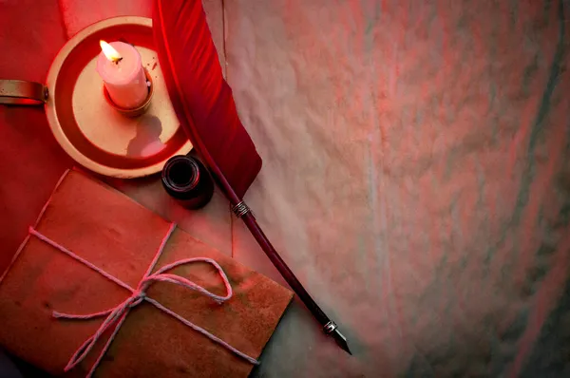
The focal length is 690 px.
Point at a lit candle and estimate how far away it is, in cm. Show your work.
Location: (123, 74)
Opposite edges: (110, 43), (135, 106)
Size in the image = √((135 − 110)² + (106 − 43)²) = 68 px
Physical size ≈ 4.0 cm
Distance from the camera = focal length × physical size ÷ size in the image = 690 × 4.0 ÷ 68 = 40.6 cm
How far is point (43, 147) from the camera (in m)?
0.44
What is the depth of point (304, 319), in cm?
43.4
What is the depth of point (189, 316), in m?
0.41
